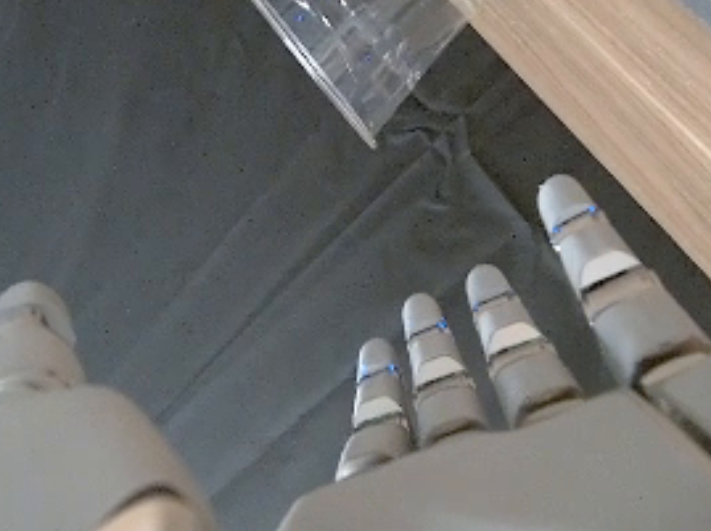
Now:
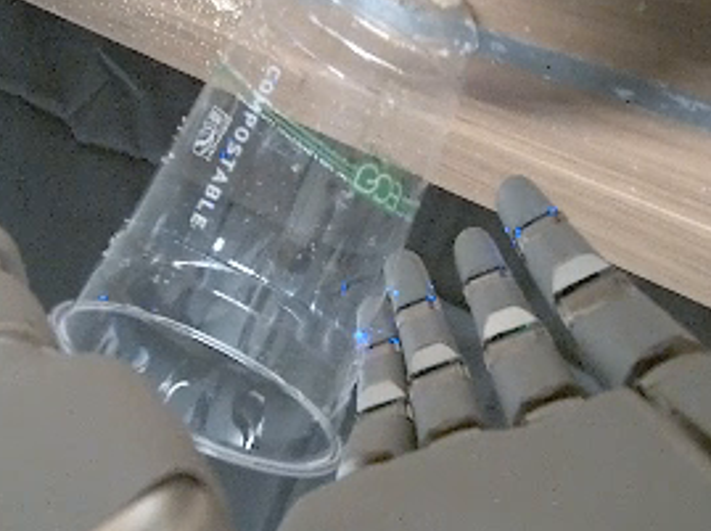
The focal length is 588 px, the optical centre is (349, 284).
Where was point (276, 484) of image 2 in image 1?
[295, 260]
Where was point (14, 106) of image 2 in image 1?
out of view
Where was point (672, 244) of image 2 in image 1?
[669, 158]
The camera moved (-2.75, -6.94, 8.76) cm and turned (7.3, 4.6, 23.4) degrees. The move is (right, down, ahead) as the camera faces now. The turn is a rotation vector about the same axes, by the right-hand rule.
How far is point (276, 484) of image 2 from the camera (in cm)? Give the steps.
Match in image 1: (295, 260)
Lens distortion: small, but non-square pixels can throw off triangulation
Depth by eye ≈ 48.3 cm
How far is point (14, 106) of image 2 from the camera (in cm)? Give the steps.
Match in image 1: out of view, so can't triangulate
Depth by eye ≈ 68.2 cm
